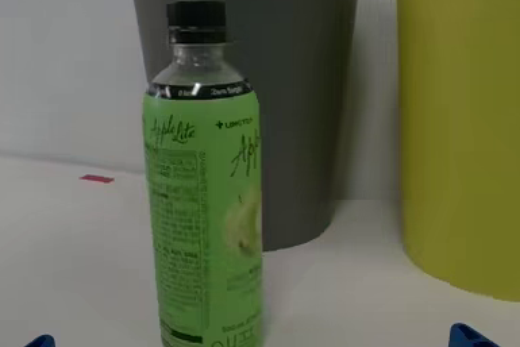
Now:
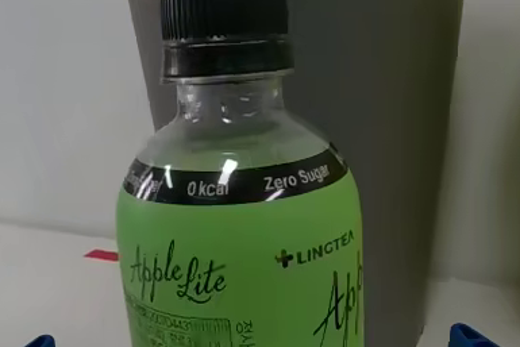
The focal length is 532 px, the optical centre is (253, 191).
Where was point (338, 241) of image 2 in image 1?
[244, 120]
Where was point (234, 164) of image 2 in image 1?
[199, 83]
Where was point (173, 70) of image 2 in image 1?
[173, 40]
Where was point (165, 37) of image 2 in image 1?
[169, 25]
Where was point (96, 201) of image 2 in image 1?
[88, 137]
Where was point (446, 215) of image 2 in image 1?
[354, 151]
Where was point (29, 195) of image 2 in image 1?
[30, 131]
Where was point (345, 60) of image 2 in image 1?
[271, 35]
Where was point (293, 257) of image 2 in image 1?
[223, 124]
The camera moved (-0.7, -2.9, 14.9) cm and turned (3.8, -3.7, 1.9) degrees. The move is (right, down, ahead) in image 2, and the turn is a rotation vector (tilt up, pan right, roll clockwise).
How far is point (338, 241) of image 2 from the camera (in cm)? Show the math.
In image 1: (244, 120)
Lens distortion: small
Without the rotation = (244, 120) rotated by (-3.8, 3.7, -1.9) degrees = (277, 155)
Parallax in y = 155 - 241 = -86 px
Pixels from centre = 155 - 191 = -36 px
Depth = (focal length × move down - pixels from centre × move ahead) / parallax = (532 × (-2.9) - (-36) × 14.9) / (-86) = (-1542.8 - (-536.4)) / (-86) = -1006.4 / (-86) = 11.7 cm
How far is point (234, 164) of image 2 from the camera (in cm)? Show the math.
In image 1: (199, 83)
Lens distortion: small
Without the rotation = (199, 83) rotated by (-3.8, 3.7, -1.9) degrees = (231, 121)
Parallax in y = 121 - 164 = -43 px
Pixels from centre = 121 - 191 = -70 px
Depth = (focal length × move down - pixels from centre × move ahead) / parallax = (532 × (-2.9) - (-70) × 14.9) / (-43) = (-1542.8 - (-1043)) / (-43) = -499.8 / (-43) = 11.6 cm
